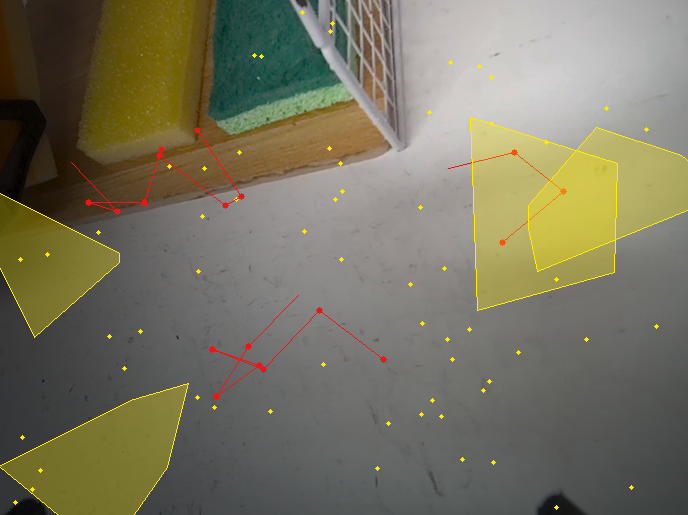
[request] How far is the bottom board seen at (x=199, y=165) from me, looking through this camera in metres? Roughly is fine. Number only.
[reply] 0.25
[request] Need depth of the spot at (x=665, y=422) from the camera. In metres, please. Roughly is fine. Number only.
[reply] 0.17
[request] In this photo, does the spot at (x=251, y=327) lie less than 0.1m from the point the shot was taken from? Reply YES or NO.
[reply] NO
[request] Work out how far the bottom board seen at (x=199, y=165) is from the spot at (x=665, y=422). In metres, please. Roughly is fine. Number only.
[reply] 0.21
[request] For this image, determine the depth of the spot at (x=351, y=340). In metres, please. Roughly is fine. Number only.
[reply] 0.21
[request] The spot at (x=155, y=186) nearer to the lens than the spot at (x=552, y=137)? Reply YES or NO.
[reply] NO
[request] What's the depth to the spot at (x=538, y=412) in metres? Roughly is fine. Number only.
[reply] 0.18
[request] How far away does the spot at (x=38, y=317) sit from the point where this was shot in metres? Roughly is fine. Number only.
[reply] 0.29
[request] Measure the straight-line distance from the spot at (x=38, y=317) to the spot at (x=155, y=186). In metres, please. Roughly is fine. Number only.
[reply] 0.12
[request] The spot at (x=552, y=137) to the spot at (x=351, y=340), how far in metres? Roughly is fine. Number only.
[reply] 0.11
